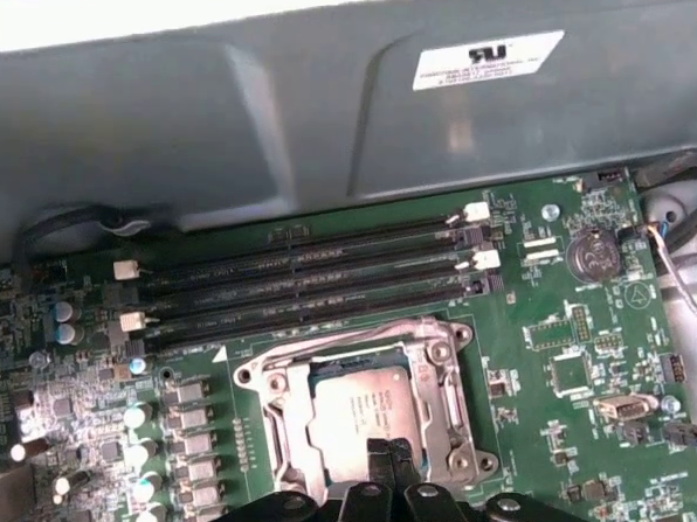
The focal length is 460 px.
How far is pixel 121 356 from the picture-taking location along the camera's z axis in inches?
7.58

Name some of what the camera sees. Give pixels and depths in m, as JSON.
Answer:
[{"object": "grey case wall", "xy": [335, 117], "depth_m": 0.117}, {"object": "cpu cover", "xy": [449, 385], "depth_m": 0.191}]

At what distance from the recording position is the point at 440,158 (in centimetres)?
16.5

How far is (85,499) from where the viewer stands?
0.605 ft

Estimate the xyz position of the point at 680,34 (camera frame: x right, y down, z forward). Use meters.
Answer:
(0.076, -0.052, 0.105)

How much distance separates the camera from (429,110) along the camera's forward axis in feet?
0.402

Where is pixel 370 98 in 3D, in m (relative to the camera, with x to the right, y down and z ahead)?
(0.005, -0.038, 0.110)

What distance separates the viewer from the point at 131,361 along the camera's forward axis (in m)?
0.185

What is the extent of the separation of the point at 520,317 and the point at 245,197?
12.9cm

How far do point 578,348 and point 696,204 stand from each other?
104 millimetres

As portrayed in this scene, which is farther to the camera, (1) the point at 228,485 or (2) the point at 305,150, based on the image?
(1) the point at 228,485

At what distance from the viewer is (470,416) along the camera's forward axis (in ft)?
0.644

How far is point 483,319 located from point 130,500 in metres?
0.165

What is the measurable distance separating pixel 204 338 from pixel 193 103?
4.35 inches

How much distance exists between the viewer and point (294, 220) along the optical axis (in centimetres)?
20.4

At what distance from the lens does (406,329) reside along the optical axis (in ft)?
0.646

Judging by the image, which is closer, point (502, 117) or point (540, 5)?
point (540, 5)

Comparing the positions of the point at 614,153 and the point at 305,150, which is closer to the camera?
the point at 305,150
